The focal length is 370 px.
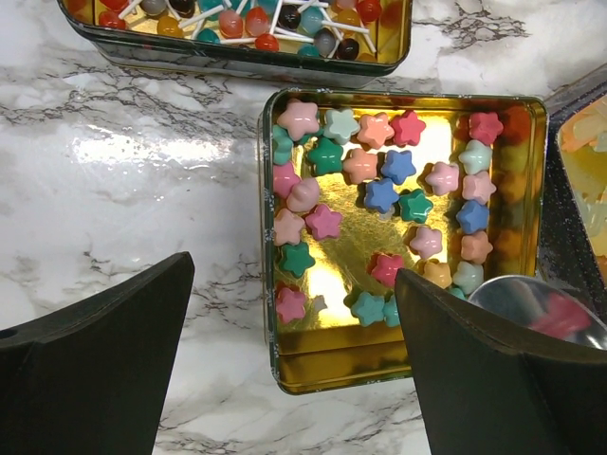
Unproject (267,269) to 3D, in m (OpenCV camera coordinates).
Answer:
(-0.021, 0.021, 0.205)

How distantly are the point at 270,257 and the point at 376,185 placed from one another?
8.7cm

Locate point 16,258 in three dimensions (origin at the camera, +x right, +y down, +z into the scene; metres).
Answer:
(-0.173, 0.016, 0.219)

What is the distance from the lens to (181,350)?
0.249 meters

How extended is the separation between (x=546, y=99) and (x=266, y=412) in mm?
315

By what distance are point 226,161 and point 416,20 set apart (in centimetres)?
16.1

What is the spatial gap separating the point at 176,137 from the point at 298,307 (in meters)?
0.131

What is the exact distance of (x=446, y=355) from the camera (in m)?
0.096

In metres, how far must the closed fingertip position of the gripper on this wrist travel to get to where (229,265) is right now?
0.108

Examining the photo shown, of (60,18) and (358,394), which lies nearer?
(60,18)

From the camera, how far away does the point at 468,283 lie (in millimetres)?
268

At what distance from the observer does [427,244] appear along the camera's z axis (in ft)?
0.844

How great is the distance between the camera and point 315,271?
256 mm

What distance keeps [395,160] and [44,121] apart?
21.2 centimetres

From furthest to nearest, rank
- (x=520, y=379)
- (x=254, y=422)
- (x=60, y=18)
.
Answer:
1. (x=254, y=422)
2. (x=60, y=18)
3. (x=520, y=379)

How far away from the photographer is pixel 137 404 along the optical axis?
10.5cm

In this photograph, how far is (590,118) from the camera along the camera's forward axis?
0.266m

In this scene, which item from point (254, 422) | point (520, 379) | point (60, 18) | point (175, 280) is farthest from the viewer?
point (254, 422)

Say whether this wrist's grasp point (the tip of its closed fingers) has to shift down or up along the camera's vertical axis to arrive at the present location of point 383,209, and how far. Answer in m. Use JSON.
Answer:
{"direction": "up", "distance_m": 0.033}

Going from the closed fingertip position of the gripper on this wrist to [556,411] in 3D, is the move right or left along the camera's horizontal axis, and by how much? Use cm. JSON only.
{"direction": "right", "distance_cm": 4.4}

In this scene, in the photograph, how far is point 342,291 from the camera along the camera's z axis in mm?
262

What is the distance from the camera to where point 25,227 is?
8.57 inches

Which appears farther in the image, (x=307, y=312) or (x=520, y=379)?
(x=307, y=312)

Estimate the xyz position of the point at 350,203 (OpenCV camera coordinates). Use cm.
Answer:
(3.0, -2.0, 25.4)

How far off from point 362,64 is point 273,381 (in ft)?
0.704

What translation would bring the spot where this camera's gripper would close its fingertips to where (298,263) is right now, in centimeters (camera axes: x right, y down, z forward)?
(0.1, 0.1, 8.7)
